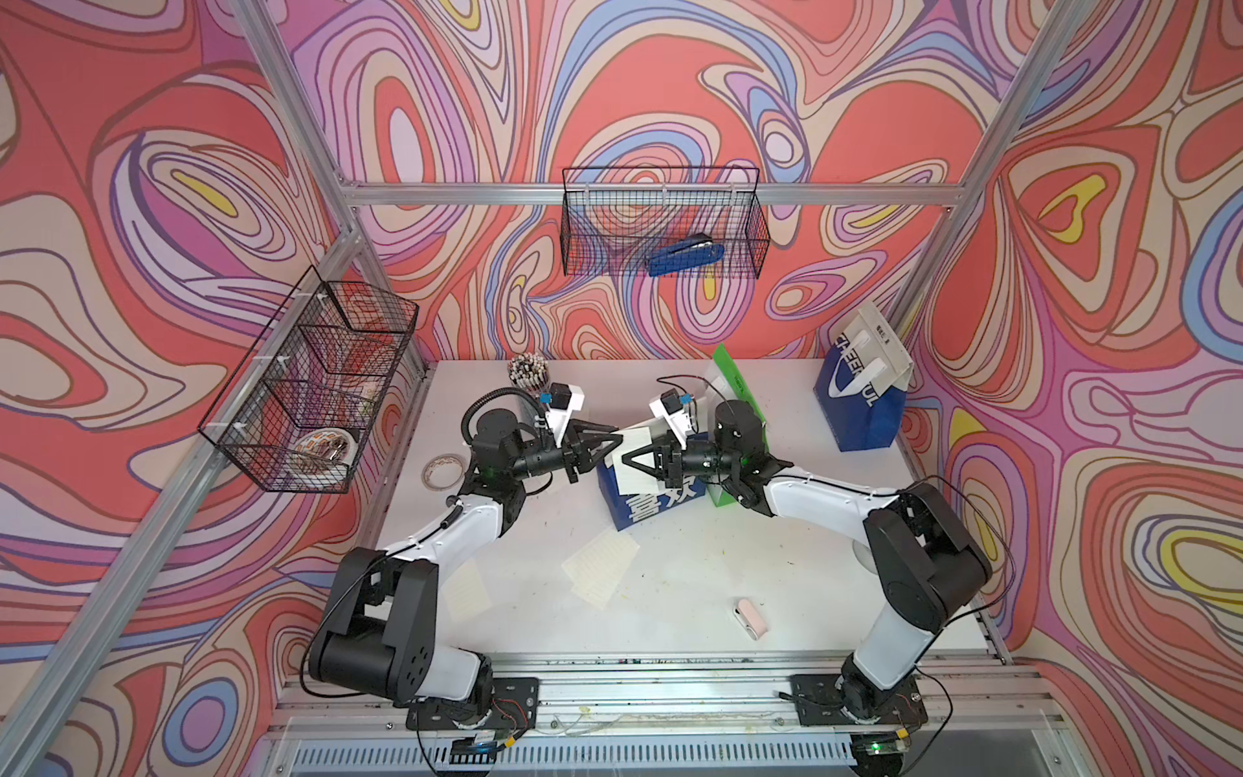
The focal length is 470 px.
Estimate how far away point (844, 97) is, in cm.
81.1
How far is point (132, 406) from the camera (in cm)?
54.0
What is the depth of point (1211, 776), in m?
0.551
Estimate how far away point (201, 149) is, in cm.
62.5
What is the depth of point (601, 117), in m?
0.837
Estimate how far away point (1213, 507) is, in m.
0.542
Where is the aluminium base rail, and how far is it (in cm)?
(669, 713), 74.3 cm
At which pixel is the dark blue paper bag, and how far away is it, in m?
(855, 410), 0.958 m
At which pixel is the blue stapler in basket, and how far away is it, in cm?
(699, 249), 90.5 cm
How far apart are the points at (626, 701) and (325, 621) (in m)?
0.508
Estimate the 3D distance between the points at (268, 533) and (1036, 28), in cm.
143.2
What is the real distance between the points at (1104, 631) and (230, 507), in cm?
125.1
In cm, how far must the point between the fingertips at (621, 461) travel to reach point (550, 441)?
13.2
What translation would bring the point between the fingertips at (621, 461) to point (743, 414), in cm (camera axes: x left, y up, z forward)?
-18.0, 7.9, -9.6
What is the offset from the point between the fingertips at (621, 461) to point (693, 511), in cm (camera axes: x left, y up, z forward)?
-14.1, -11.5, 14.7
